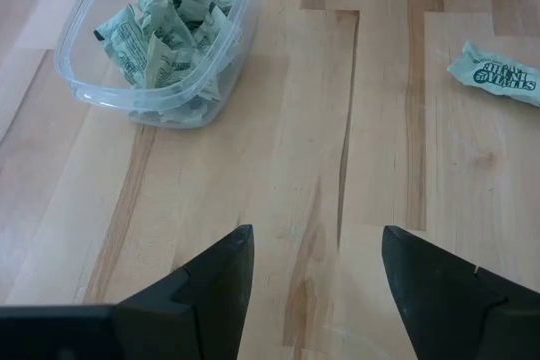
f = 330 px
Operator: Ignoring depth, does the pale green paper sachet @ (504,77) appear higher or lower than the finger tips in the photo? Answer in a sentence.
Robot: In the photo, the pale green paper sachet @ (504,77) appears higher than the finger tips.
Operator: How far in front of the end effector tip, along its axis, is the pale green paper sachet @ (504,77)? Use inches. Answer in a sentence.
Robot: The remaining forward travel before the fingers are even with the pale green paper sachet @ (504,77) is 4.0in.
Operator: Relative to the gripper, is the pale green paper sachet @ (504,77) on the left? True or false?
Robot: false
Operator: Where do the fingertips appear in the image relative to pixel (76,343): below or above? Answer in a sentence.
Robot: The fingertips appear above pixel (76,343) in the image.
